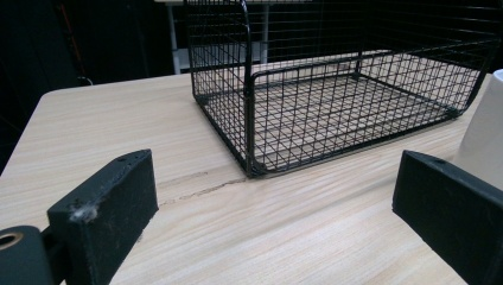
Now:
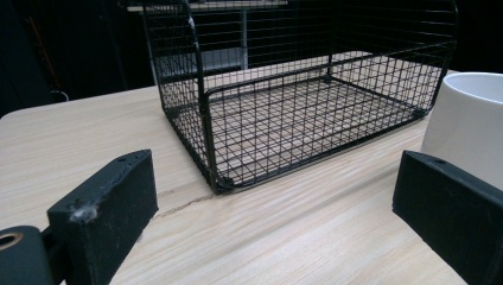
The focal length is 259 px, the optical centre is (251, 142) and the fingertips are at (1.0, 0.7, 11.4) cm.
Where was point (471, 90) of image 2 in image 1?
out of view
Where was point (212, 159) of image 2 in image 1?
[251, 142]
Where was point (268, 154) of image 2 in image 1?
[301, 143]
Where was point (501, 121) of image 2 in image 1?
out of view
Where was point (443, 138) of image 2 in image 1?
[485, 139]
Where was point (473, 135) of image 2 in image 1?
out of view
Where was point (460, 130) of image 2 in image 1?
out of view
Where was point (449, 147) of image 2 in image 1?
[490, 150]
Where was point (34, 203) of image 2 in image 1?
[67, 177]
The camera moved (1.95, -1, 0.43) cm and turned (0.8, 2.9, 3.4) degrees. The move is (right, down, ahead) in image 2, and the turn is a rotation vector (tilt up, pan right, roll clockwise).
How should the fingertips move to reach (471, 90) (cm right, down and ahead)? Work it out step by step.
In image 1: out of view, so can't triangulate
Depth by eye: about 20.1 cm
Right of the camera: about 17.3 cm
Down from the camera: about -4.1 cm
Offset = (right, down, depth) - fingertips = (17.3, -4.1, 20.1) - (1.0, 0.7, 11.4) = (16.3, -4.8, 8.7) cm
If I closed now, would that point be between the fingertips? no
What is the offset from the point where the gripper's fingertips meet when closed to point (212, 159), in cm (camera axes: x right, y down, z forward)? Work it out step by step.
In image 1: (251, 142)
Lens distortion: small
Without the rotation = (251, 142) rotated by (-0.8, -2.9, -3.4) degrees = (238, 146)
Disparity in x = 238 - 212 = 26 px
Pixels from centre = 238 - 251 = -13 px
Depth = (focal length * move right - pixels from centre * move ahead) / disparity = (259 * 1.95 - (-13) * 0.43) / 26 = (505.05 - (-5.59)) / 26 = 510.64 / 26 = 19.6 cm
Right of the camera = (x - centre x) * depth / focal length = (212 - 251) * 19.6 / 259 = -3.0 cm
Down from the camera = (y - centre y) * depth / focal length = (159 - 142) * 19.6 / 259 = 1.3 cm
Offset = (right, down, depth) - fingertips = (-3.0, 1.3, 19.6) - (1.0, 0.7, 11.4) = (-4.0, 0.6, 8.2) cm
If I closed now, would that point be between the fingertips? no
